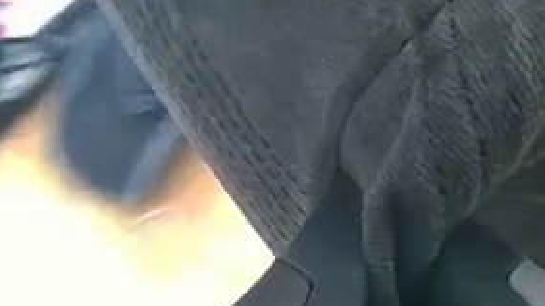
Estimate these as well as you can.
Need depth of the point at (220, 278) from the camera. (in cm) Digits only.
44.2
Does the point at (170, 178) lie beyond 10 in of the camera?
yep
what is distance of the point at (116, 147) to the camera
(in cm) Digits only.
53.8
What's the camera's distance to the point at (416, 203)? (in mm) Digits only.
84
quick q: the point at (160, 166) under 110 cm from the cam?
yep
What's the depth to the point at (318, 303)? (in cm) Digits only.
6.5
